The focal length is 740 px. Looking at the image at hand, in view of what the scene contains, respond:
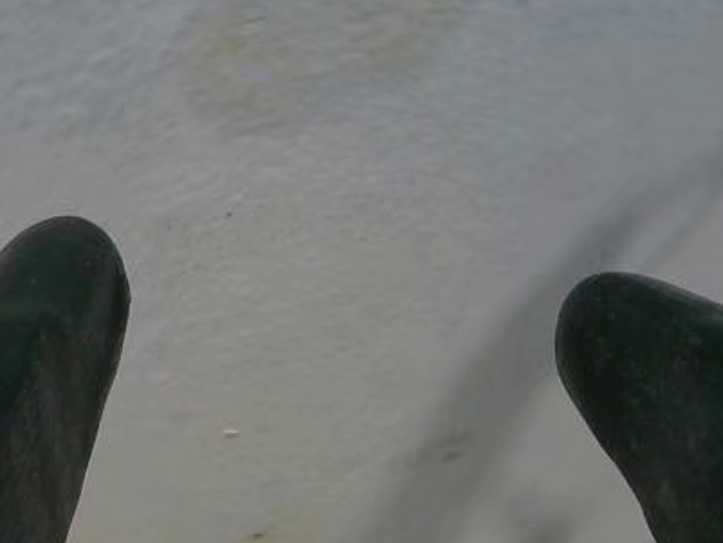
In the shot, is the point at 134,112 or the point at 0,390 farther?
the point at 134,112

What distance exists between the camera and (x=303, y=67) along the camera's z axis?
166mm

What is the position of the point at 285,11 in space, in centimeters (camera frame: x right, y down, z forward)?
(-1.7, -5.7, 15.7)

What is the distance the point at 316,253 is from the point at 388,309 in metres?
0.033

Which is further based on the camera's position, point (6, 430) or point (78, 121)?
point (78, 121)

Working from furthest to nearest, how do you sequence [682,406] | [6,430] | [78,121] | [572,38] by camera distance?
[572,38] → [78,121] → [682,406] → [6,430]

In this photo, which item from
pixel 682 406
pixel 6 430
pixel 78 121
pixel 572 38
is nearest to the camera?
pixel 6 430

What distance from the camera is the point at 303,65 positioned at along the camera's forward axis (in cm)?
16.6

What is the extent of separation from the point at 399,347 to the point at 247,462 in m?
0.062

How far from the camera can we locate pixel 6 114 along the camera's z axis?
14.7cm

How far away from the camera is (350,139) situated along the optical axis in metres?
0.181

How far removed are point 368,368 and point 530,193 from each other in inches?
2.83

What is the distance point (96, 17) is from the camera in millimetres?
143

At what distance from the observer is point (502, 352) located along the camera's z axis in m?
0.244

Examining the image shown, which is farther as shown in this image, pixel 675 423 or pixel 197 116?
pixel 197 116

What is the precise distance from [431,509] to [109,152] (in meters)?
0.189

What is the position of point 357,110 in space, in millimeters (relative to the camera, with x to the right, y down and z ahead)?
(-1, -39, 177)

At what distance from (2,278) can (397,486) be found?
21.1 centimetres

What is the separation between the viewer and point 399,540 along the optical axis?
11.34 inches

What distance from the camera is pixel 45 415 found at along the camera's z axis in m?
0.069

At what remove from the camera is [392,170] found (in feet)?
0.623

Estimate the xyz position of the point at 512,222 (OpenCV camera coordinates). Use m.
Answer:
(0.043, -0.014, 0.214)

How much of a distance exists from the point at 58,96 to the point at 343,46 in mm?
64
